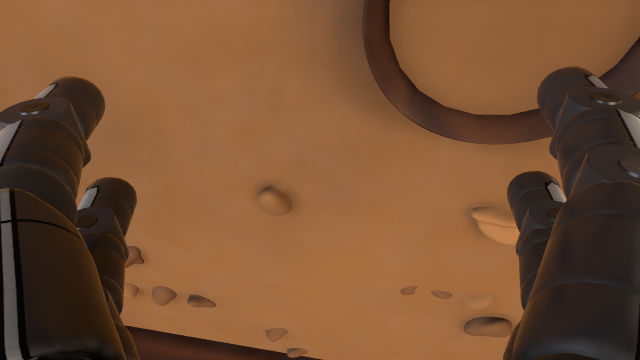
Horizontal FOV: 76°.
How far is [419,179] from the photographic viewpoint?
0.27 meters

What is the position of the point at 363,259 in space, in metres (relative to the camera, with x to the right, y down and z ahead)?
(0.037, 0.067, 0.345)

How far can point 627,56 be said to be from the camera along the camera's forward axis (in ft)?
0.55

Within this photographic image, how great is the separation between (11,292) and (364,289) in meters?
0.35

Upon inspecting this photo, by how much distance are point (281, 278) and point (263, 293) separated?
4.3cm

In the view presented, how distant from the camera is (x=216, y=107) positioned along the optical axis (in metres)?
0.25

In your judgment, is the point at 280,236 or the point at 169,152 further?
the point at 280,236

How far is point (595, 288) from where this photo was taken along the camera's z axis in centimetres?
5.1

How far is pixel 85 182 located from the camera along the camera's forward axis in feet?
1.10

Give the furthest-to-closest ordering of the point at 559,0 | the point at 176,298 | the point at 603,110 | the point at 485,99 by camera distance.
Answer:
the point at 176,298
the point at 485,99
the point at 559,0
the point at 603,110

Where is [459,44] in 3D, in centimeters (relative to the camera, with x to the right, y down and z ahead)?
(6.0, -5.9, 17.7)

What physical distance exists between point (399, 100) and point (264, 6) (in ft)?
0.26

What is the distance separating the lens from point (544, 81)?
0.12m

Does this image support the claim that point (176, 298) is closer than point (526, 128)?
No

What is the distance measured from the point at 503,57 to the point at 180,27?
16.0 cm

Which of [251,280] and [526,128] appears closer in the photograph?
[526,128]

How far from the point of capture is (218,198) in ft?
1.05

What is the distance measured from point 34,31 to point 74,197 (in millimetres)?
204

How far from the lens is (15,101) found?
280 millimetres

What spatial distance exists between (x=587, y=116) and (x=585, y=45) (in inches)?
3.84

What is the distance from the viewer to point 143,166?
1.006ft

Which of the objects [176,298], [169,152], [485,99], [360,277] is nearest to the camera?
[485,99]

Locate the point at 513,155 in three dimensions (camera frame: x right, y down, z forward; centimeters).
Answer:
(11.3, -1.4, 23.8)
